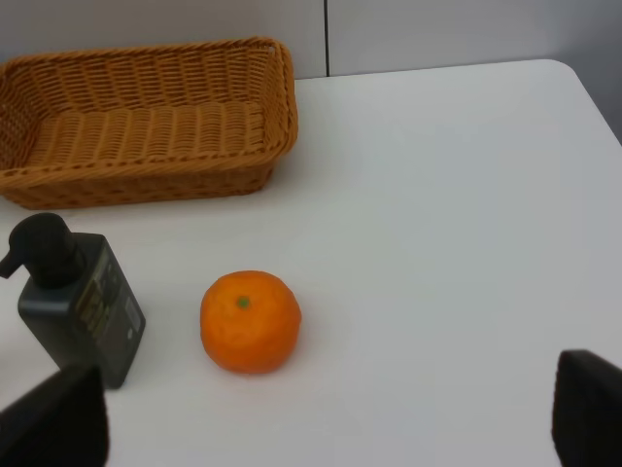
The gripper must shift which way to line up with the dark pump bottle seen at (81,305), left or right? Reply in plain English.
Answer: The dark pump bottle seen at (81,305) lies to the gripper's left.
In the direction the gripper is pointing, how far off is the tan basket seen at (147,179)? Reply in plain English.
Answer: Only counting the approach direction, the tan basket seen at (147,179) is forward of the fingertip plane by 15.8 in.
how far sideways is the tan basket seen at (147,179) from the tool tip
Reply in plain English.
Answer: For the fingers to line up with the tan basket seen at (147,179), the hand should shift 5.8 in to the left.
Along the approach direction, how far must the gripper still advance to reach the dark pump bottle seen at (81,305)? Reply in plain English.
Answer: In the gripper's forward direction, the gap from the tips to the dark pump bottle seen at (81,305) measures 8.7 in.
